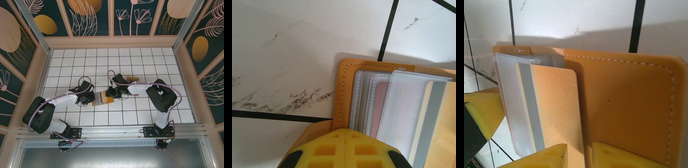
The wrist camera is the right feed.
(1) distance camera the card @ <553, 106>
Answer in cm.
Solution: roughly 10 cm
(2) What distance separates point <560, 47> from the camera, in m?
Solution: roughly 0.11 m
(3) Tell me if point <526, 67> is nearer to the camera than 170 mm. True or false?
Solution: true
